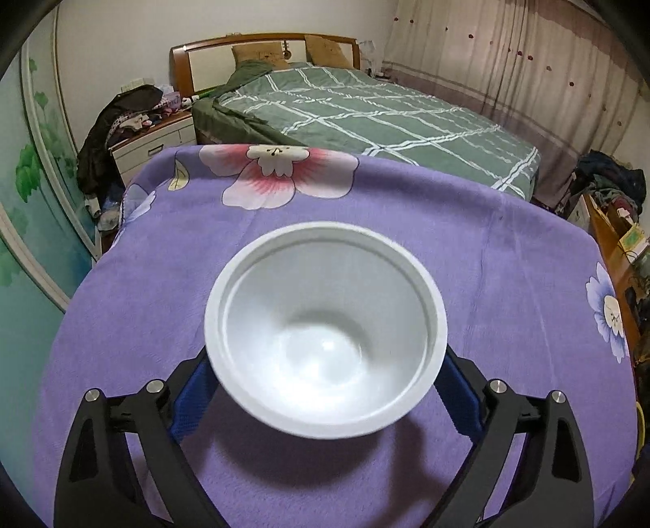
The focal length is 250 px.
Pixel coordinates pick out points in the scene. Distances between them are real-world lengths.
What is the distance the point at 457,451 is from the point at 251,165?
28.2 centimetres

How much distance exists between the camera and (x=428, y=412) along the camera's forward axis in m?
0.109

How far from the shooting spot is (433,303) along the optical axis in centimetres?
9.4

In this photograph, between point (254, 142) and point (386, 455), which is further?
point (254, 142)

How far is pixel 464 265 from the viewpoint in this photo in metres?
0.176

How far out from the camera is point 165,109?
115.2cm

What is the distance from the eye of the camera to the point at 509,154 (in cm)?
89.0

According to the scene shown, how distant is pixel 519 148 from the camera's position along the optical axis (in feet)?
3.484

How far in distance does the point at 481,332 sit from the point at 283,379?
130 millimetres

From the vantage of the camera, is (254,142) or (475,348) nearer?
(475,348)

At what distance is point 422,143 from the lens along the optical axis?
2.555 feet

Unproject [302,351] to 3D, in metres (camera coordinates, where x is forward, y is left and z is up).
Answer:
(0.131, 0.011, -0.046)

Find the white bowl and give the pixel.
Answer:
[325,325]

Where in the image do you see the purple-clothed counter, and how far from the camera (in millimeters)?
(508, 260), 184 millimeters

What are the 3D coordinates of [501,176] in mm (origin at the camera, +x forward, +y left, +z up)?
(675, -638, 325)

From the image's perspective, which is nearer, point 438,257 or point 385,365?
point 385,365

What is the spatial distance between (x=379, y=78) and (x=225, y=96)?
2.154 m

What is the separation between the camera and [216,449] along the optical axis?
9.2 cm

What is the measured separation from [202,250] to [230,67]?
2036 mm
